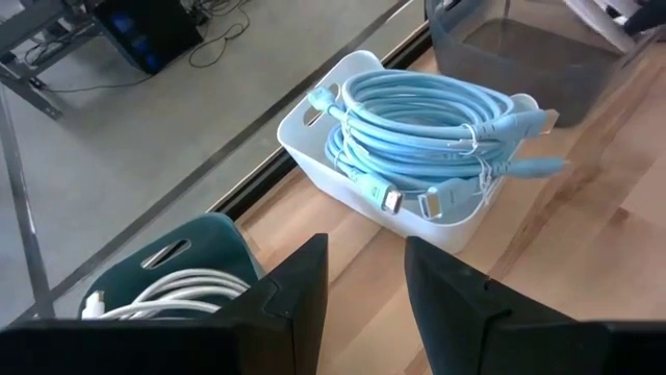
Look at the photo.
Pick the farther one: pixel (267,128) or the teal bin @ (198,255).

Pixel (267,128) is more distant.

how far away is pixel (69,136) from the camera in this shot
(Unit: feet) Round it.

About 7 feet from the camera.

Tell me how far it is between pixel (250,64) and the teal bin @ (198,255). (Unit: feet) Round it.

I get 7 feet.

Give me the range from the camera to pixel (47,32). (Unit: feet) Round it.

Close to 7 feet.

